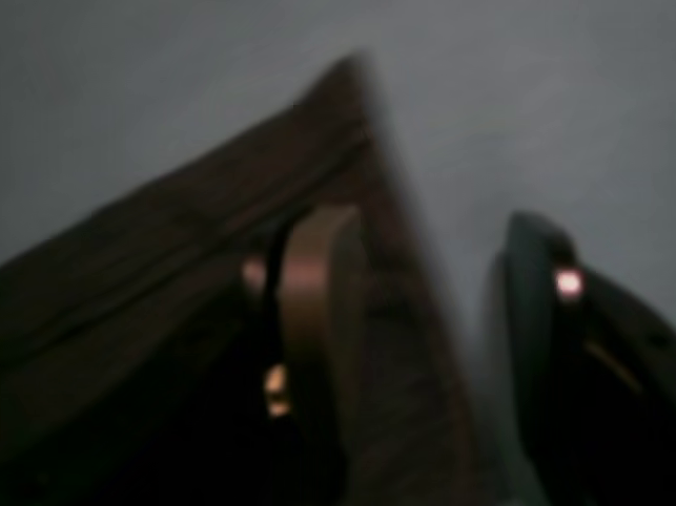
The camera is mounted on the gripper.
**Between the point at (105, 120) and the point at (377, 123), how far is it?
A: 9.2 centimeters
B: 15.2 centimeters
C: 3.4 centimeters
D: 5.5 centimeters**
A

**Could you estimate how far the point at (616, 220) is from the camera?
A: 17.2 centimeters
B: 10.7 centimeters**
B

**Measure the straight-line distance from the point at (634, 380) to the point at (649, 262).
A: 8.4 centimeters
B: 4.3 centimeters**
B

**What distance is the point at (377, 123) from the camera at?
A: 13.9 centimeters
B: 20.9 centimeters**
A

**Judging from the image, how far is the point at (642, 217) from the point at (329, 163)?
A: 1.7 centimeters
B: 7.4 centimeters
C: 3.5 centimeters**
B

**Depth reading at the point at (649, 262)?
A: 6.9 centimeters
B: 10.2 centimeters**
B

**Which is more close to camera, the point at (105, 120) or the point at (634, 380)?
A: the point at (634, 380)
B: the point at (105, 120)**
A

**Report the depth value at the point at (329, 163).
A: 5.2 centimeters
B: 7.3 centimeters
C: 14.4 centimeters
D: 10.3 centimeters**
C

